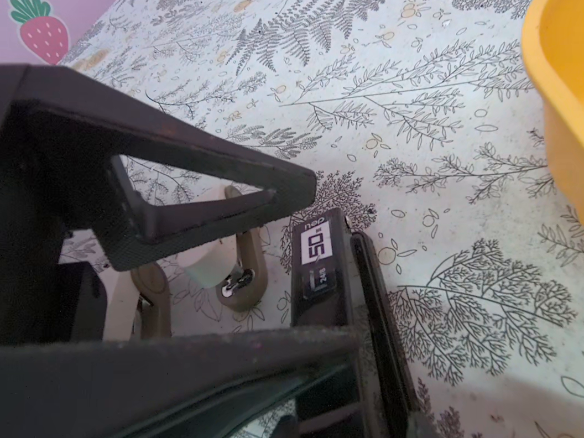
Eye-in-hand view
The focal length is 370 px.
[request] How far from the black stapler at (318,271) is the spot at pixel (126,151), in millimetres?
[reply] about 70 millimeters
[request] How far from the spot at pixel (119,305) is the spot at pixel (229,116), in millimetres?
[reply] about 162 millimeters
[request] How far from the spot at pixel (497,171) is the spot at pixel (579,330), in millimetres?
[reply] about 77 millimeters
[request] How far from the spot at pixel (518,236) is the spot at pixel (100,290), in millimetres?
[reply] about 160 millimeters
[request] Between the spot at pixel (119,305) and the black stapler at (318,271), what's closest to the camera?
[reply] the black stapler at (318,271)
[request] Which is further off, the spot at pixel (497,171) or the spot at pixel (100,290)?
[reply] the spot at pixel (497,171)
[request] distance camera the spot at pixel (579,330)
I need it in millimetres.
[reply] about 117 millimeters
